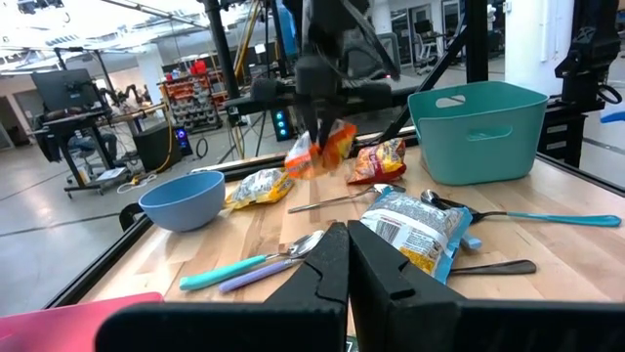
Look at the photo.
[INFO] the packet at 266,186 longest visible dimension: 0.4 ft
[INFO] the monitor at 65,88 camera range: 10.0 ft
[INFO] the packet at 266,186 depth (from camera): 1.9 ft
